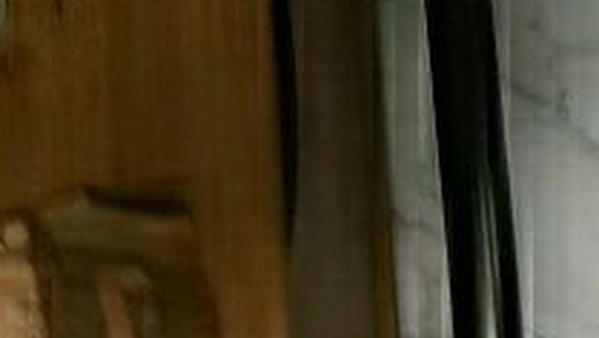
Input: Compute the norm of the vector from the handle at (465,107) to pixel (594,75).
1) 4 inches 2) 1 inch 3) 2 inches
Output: 1
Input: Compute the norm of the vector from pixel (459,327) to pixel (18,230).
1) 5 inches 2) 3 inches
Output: 1
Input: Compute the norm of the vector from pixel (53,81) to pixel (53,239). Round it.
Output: 4 inches.
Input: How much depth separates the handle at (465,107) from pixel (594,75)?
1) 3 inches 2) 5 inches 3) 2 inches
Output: 1
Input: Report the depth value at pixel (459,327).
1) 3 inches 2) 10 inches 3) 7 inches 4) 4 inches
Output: 2
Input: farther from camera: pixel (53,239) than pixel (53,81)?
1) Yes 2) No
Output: 2
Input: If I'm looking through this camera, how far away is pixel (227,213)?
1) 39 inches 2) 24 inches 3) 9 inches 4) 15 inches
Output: 3
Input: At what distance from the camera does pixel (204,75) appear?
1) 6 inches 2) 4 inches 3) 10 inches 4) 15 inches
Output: 3
